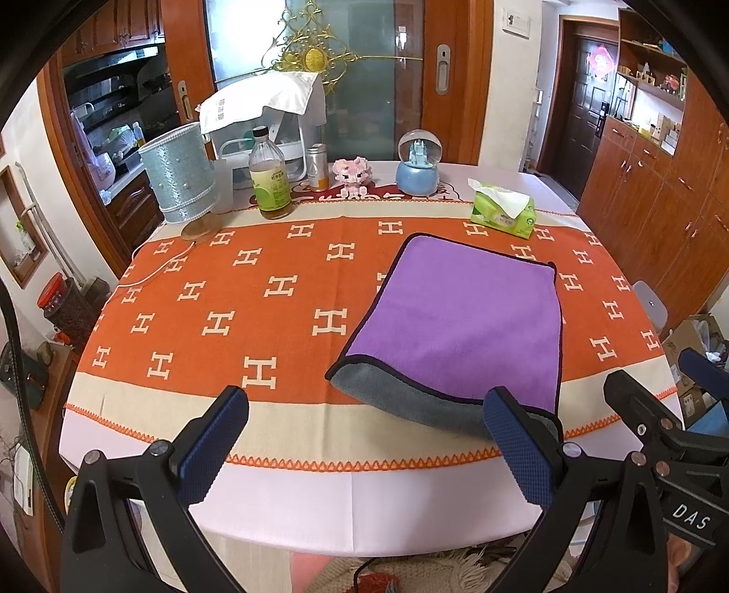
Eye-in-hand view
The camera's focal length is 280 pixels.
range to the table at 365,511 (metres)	0.23
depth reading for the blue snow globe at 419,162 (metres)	0.56
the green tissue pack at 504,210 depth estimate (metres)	0.45
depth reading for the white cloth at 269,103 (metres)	0.47
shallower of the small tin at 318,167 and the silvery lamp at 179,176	silvery lamp
